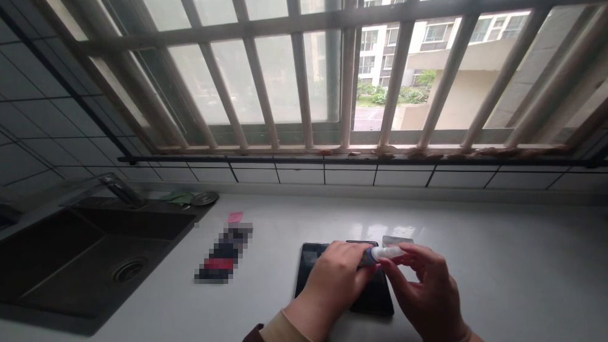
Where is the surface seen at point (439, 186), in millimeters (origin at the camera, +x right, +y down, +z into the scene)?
(403, 60, 572)

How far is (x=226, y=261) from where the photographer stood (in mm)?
431

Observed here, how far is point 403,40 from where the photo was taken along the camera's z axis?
35.7 cm

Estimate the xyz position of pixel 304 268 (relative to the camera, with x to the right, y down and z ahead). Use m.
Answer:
(0.001, 0.281, 0.425)

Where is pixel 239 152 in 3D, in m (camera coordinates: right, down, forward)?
(-0.199, -0.076, 0.602)

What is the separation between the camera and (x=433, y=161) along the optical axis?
1.678 feet

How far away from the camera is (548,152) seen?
17.94 inches

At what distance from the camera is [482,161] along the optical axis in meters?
0.494

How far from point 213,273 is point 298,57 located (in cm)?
63.5

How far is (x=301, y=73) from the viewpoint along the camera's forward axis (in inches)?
16.43

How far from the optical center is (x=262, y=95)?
46.7 cm

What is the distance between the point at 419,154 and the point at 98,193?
947mm

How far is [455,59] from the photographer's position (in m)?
0.358

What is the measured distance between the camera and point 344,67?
402mm
